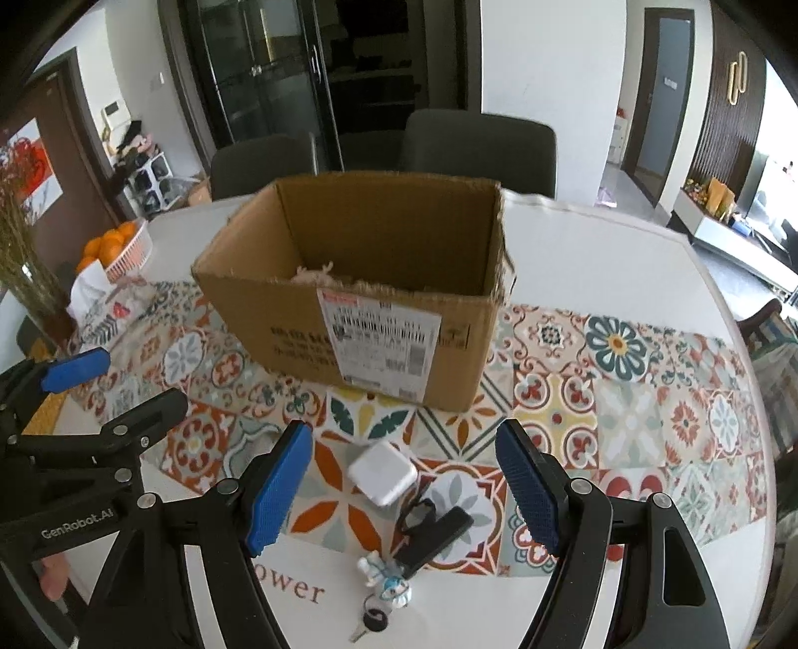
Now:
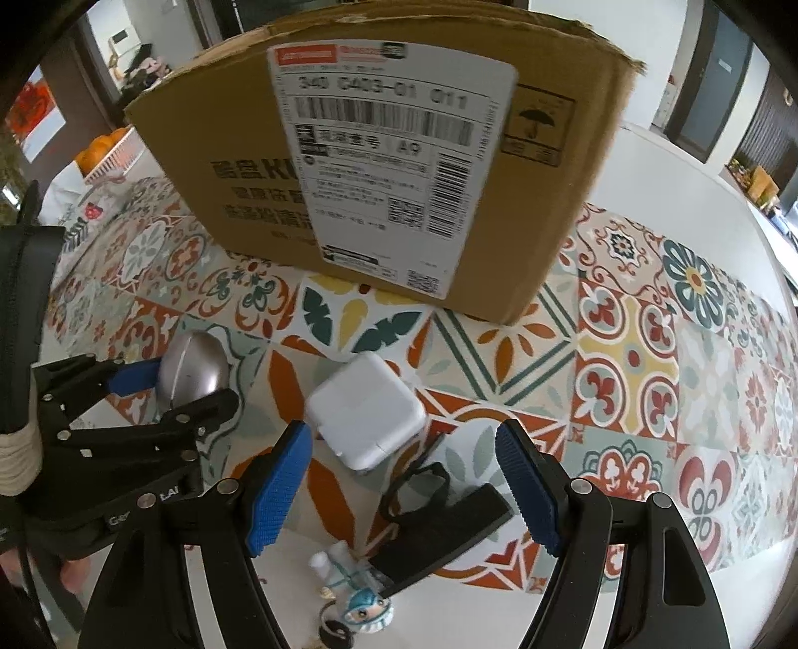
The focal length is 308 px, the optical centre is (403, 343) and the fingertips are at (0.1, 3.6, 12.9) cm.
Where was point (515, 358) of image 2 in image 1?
[470, 432]
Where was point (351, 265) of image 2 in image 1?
[363, 386]
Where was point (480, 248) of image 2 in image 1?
[437, 379]
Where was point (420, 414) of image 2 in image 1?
[414, 471]
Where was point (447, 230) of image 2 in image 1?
[418, 373]
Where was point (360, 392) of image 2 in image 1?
[378, 462]
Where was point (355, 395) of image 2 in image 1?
[375, 464]
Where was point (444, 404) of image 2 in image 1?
[428, 464]
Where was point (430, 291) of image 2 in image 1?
[413, 398]
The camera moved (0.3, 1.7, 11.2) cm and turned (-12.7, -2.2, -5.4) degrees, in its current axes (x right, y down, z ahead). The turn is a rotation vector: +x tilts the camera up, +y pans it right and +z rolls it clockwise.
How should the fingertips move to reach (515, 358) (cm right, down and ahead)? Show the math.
Match in image 1: (470, 432)
Lens distortion: small
With the camera's turn undone = (470, 432) rotated by (12.7, 2.2, 5.4) degrees = (474, 368)
Parallax in x = 474 − 515 = -41 px
Pixels from centre = 474 − 403 = 71 px
Depth = (focal length × move right − pixels from centre × move ahead) / parallax = (308 × 0.3 − 71 × 11.2) / (-41) = (92.4 − 795.2) / (-41) = -702.8 / (-41) = 17.1 cm
Right of the camera ≈ 6.6 cm
Down from the camera ≈ 0.9 cm
Offset = (right, down, depth) − fingertips = (6.6, 0.9, 17.1) − (0.1, 3.6, 12.9) = (6.5, -2.7, 4.2) cm
If I closed now, would that point be between the fingertips? no
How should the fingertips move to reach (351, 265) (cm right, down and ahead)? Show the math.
Match in image 1: (363, 386)
Lens distortion: small
With the camera's turn undone = (363, 386) rotated by (12.7, 2.2, 5.4) degrees = (375, 314)
Parallax in y = 314 − 265 = 49 px
Pixels from centre = 314 − 343 = -29 px
Depth = (focal length × move down − pixels from centre × move ahead) / parallax = (308 × 1.7 − (-29) × 11.2) / 49 = (523.6 − (-324.8)) / 49 = 848.4 / 49 = 17.3 cm
Right of the camera = (x − centre x) × depth / focal length = (351 − 403) × 17.3 / 308 = -2.9 cm
Down from the camera = (y − centre y) × depth / focal length = (265 − 343) × 17.3 / 308 = -4.4 cm
Offset = (right, down, depth) − fingertips = (-2.9, -4.4, 17.3) − (0.1, 3.6, 12.9) = (-3.0, -8.0, 4.4) cm
If I closed now, would that point be between the fingertips? no
